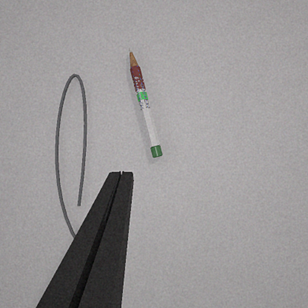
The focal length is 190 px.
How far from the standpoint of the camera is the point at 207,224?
0.190 metres

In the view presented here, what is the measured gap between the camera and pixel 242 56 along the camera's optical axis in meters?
0.190

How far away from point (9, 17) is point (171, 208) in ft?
0.859

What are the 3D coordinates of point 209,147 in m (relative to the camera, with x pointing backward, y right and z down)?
(-0.191, 0.058, -0.006)

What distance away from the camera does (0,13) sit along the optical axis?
0.204 metres

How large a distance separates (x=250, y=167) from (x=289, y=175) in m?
0.041

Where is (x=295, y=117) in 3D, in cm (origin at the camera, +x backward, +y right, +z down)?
(-18.7, 14.5, -3.7)

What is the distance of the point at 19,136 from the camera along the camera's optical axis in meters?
0.202

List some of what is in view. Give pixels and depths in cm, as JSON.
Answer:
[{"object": "pencil", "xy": [144, 106], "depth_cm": 18.5}]

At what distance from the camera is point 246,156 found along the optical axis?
0.620 ft

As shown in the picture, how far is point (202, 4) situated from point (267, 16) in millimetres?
68

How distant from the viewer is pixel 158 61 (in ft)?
0.639

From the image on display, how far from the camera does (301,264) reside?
0.607ft

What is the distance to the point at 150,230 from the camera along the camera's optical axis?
0.194m
